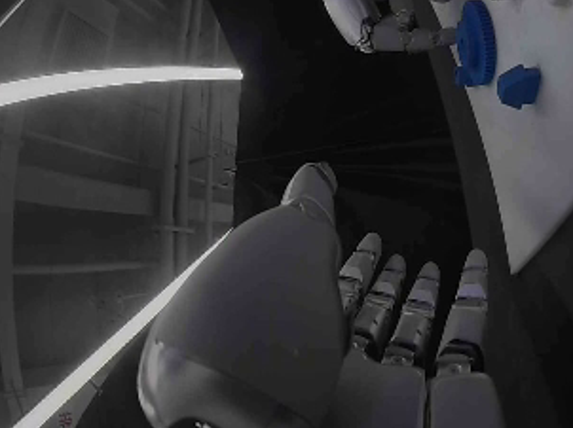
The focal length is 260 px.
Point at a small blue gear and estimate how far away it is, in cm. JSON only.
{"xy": [475, 40], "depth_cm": 16.1}
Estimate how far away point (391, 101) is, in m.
1.152
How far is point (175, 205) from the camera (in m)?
2.254
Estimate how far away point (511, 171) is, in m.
0.152
